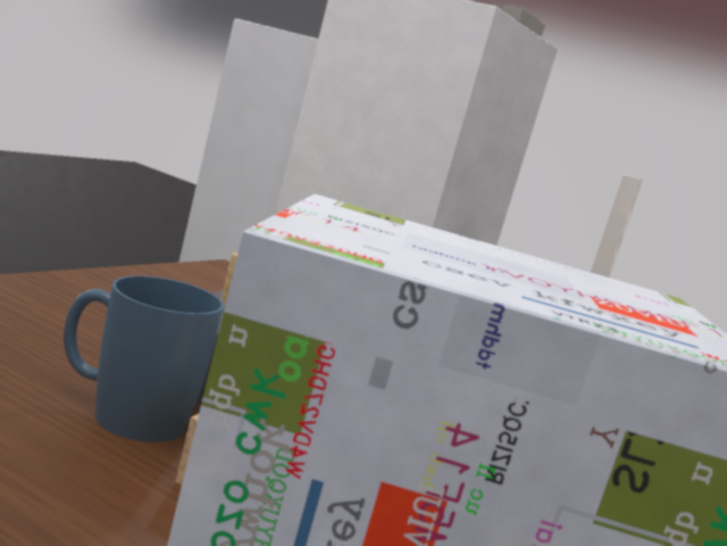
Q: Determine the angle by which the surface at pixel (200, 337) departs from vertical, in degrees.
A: 1
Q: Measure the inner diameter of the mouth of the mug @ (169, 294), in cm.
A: 8.1
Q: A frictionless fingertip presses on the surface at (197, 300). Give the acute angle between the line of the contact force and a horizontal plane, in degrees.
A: 0
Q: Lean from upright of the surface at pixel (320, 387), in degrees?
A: 0
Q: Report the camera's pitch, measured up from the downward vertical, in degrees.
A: 78
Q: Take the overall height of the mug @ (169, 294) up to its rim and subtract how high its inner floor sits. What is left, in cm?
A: 10.5
